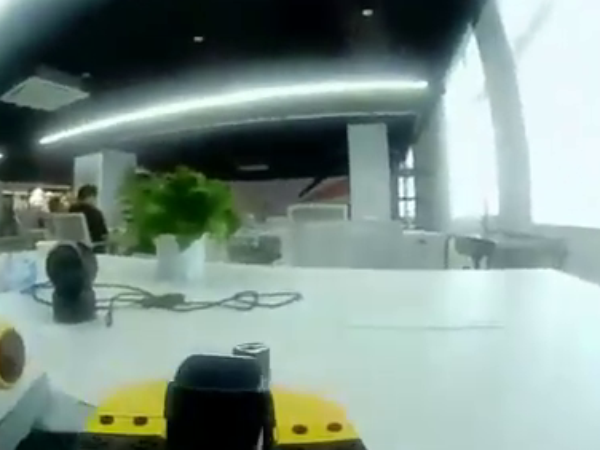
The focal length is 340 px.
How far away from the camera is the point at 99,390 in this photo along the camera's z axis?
28.0 centimetres

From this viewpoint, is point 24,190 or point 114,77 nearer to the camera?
point 114,77

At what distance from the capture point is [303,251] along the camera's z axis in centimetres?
153.5

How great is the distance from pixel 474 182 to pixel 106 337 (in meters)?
3.34

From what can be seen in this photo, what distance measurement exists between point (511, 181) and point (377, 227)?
1512mm

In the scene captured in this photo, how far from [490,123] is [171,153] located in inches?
172.65

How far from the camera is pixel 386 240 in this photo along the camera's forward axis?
1.44m

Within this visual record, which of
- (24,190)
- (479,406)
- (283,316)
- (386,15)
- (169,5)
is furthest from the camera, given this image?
(24,190)

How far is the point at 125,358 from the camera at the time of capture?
1.218 feet

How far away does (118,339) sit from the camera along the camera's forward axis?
42.8 cm

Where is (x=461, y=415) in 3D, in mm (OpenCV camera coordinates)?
(167, 179, 263)

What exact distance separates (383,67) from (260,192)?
2670 mm

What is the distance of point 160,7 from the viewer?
219.3 centimetres

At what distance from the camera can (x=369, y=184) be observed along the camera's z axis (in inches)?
202.01

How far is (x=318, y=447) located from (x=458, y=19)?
357.3cm

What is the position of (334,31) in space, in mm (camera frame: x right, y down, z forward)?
(406, -1838, 2858)

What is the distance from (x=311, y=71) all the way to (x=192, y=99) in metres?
1.52

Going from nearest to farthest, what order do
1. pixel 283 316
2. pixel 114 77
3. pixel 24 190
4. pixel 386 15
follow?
pixel 283 316 < pixel 386 15 < pixel 114 77 < pixel 24 190

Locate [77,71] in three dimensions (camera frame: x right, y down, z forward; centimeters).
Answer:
(-231.8, -171.4, 279.1)

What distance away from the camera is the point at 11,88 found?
2.48 meters

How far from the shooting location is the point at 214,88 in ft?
12.47

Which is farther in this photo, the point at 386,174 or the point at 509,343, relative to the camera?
the point at 386,174
